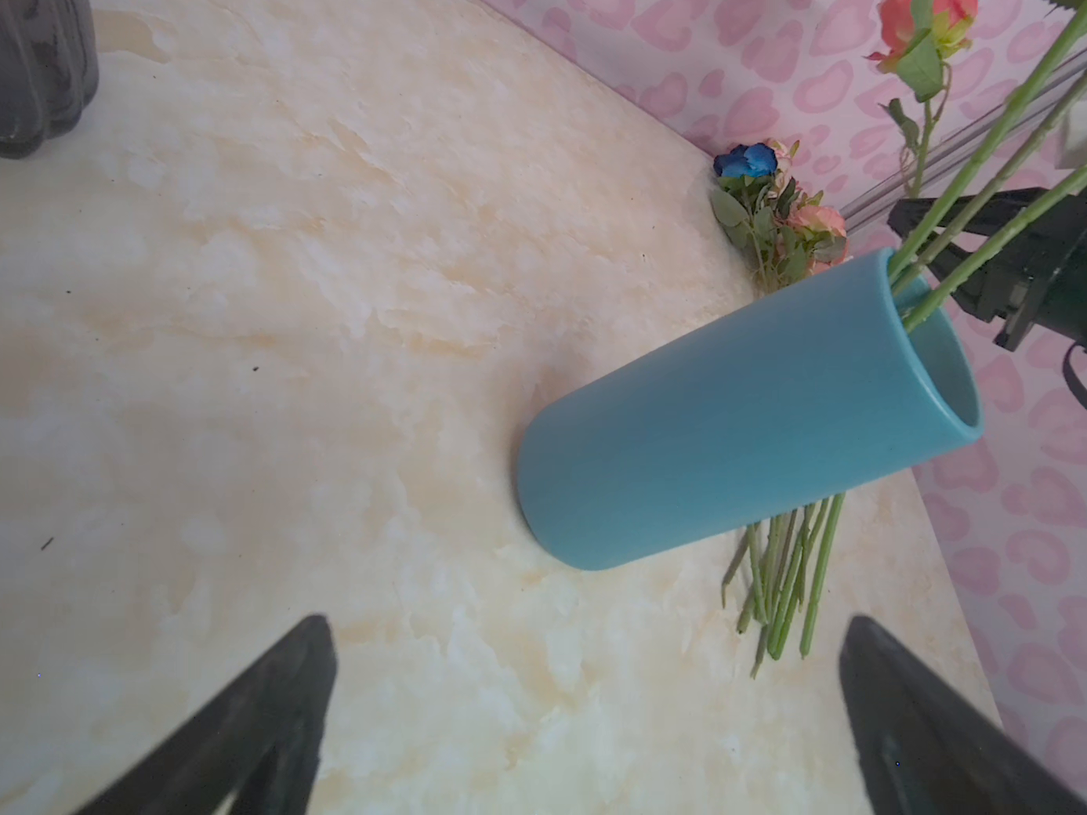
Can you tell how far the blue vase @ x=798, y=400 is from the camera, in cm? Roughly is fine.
19
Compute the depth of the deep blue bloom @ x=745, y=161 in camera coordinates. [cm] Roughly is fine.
63
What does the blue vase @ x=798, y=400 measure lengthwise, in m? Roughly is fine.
0.22
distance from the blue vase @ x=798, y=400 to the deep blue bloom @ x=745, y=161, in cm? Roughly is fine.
51
